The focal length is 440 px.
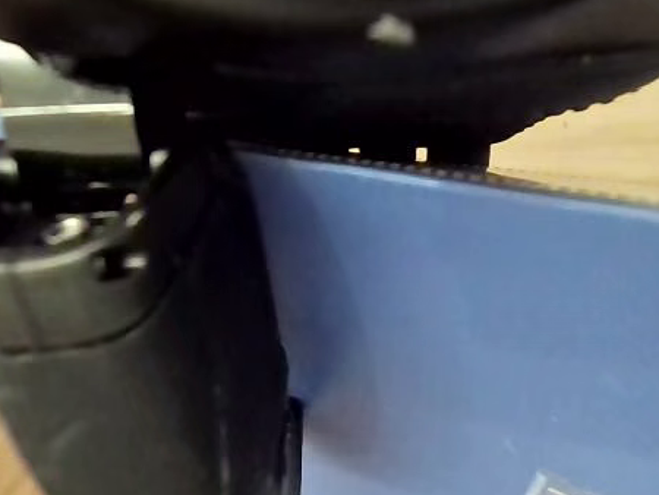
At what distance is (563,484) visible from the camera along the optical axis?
0.075m

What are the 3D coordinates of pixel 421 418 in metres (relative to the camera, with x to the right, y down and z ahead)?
(0.017, 0.031, 0.081)

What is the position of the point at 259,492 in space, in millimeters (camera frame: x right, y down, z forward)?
(-11, 38, 68)

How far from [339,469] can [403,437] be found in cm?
3.1

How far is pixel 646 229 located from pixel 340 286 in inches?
1.58

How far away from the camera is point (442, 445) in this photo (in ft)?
0.273

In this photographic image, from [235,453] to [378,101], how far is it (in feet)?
0.169

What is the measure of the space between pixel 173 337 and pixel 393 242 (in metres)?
0.031

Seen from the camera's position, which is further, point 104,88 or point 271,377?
point 271,377

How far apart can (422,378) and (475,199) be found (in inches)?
1.38

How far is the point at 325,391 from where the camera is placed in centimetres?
9.0

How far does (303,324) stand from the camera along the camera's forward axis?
8.0cm

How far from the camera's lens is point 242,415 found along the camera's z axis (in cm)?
6.3

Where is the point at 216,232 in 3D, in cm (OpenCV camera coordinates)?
(-1.5, -0.2, 5.7)

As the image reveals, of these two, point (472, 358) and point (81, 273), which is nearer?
point (81, 273)

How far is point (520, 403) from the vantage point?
0.068 m

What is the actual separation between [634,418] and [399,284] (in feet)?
0.120

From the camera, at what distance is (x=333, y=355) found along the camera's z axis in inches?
3.22

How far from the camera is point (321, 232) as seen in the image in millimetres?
66

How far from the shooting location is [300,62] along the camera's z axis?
0.170 feet
